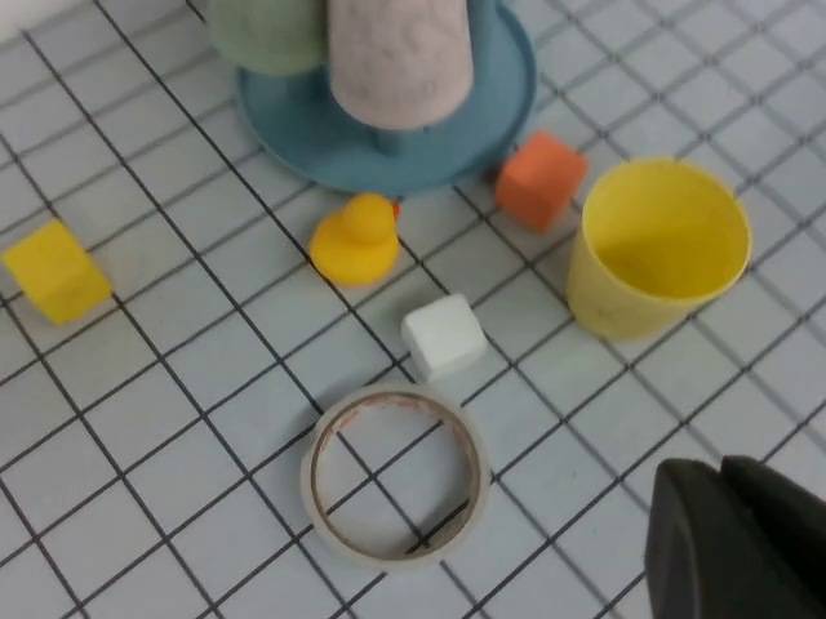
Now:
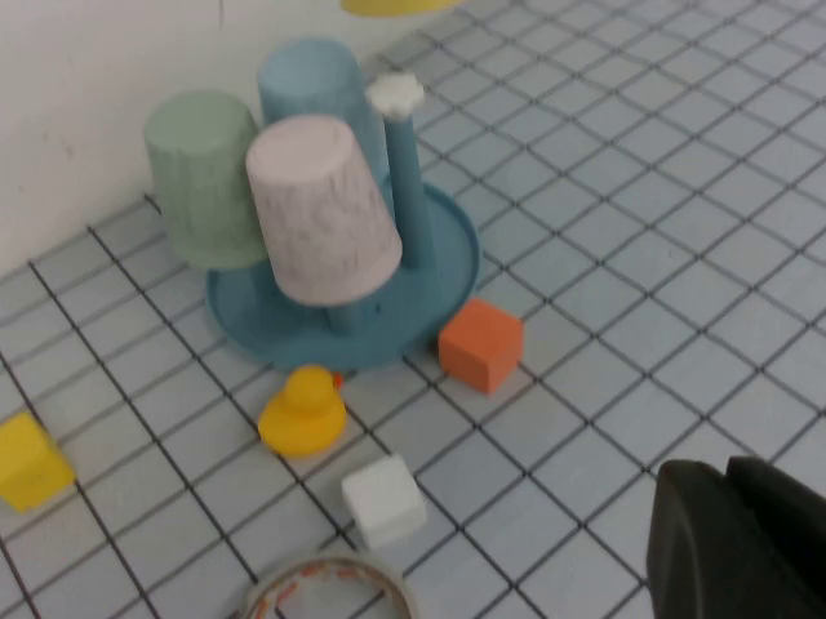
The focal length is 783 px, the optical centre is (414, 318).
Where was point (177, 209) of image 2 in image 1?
[229, 0]
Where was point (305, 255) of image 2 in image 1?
[382, 74]
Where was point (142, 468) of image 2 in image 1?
[185, 285]
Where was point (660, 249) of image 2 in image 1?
[719, 88]
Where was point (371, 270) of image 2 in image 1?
[443, 93]
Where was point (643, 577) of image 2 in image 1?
[684, 421]
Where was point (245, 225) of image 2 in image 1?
[306, 26]
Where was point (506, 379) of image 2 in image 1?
[559, 217]
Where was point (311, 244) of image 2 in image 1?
[391, 62]
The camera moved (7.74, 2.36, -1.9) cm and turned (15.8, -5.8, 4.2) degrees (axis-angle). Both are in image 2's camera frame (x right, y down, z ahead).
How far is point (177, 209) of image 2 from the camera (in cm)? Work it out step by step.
Match in image 1: (229, 0)
Lens distortion: small
Without the rotation = (229, 0) rotated by (-15.8, 5.8, -4.2) degrees = (307, 245)
Disparity in x = 307 − 177 = 130 px
Pixels from centre = 307 − 414 = -107 px
Depth = (focal length × move right − pixels from centre × move ahead) ÷ disparity = (783 × 7.74 − (-107) × (-1.9)) ÷ 130 = (6060.42 − 203.3) ÷ 130 = 5857.12 ÷ 130 = 45.1 cm
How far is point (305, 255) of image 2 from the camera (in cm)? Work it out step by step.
Match in image 1: (382, 74)
Lens distortion: small
Without the rotation = (382, 74) rotated by (-15.8, 5.8, -4.2) degrees = (452, 297)
Disparity in x = 452 − 305 = 147 px
Pixels from centre = 452 − 414 = 38 px
Depth = (focal length × move right − pixels from centre × move ahead) ÷ disparity = (783 × 7.74 − 38 × (-1.9)) ÷ 147 = (6060.42 − (-72.2)) ÷ 147 = 6132.62 ÷ 147 = 41.7 cm
